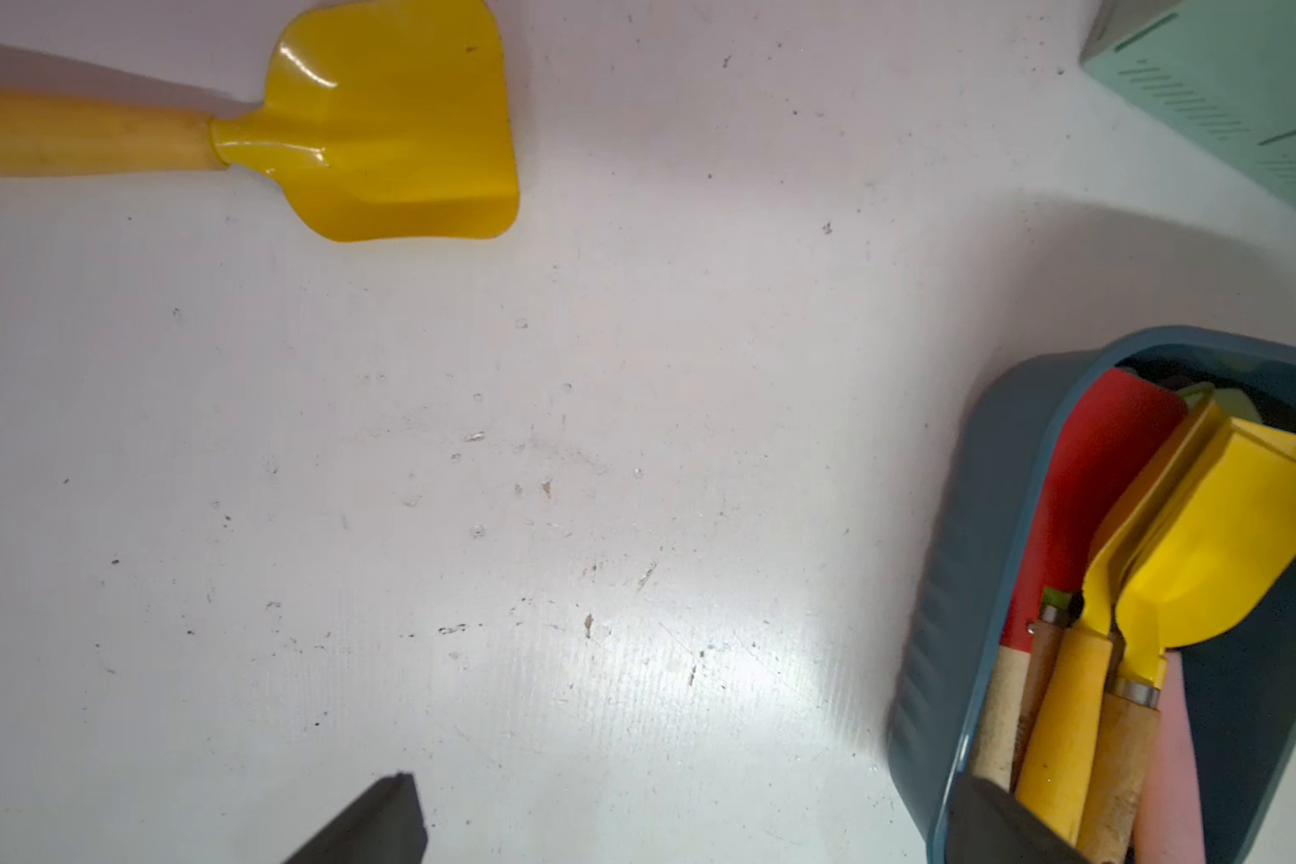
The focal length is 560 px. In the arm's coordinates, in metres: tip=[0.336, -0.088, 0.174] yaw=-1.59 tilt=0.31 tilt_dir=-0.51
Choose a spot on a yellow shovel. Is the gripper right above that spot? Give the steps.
Yellow shovel: at (1267, 482)
Spot straight below the gripper: (624, 539)
Error right in the image ≈ 0.250 m
Error up in the image ≈ 0.028 m
Image right, in the arm's axes = (cos(yaw), sin(yaw)) = (cos(-1.59), sin(-1.59)) = (-0.019, -1.000)
Image up, in the arm's axes = (-sin(yaw), cos(yaw)) = (1.000, -0.019)
Move = error right × image right + error up × image up = 0.250 × (-0.019, -1.000) + 0.028 × (1.000, -0.019) = (0.023, -0.251) m
Goal = tip + move = (0.336, -0.088) + (0.023, -0.251) = (0.359, -0.339) m
Distance to move = √(0.023² + (-0.251)²) = 0.252 m
Lined up (within 0.02 m)? 0.252 ≥ 0.02, so no
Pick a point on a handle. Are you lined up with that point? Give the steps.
Handle: at (130, 132)
Spot straight below the gripper: (624, 539)
Error right in the image ≈ -0.159 m
Error up in the image ≈ 0.141 m
Image right, in the arm's axes = (cos(yaw), sin(yaw)) = (cos(-1.59), sin(-1.59)) = (-0.019, -1.000)
Image up, in the arm's axes = (-sin(yaw), cos(yaw)) = (1.000, -0.019)
Move = error right × image right + error up × image up = -0.159 × (-0.019, -1.000) + 0.141 × (1.000, -0.019) = (0.144, 0.156) m
Goal = tip + move = (0.336, -0.088) + (0.144, 0.156) = (0.480, 0.068) m
Distance to move = √(0.144² + 0.156²) = 0.212 m
Lined up (within 0.02 m)? 0.212 ≥ 0.02, so no
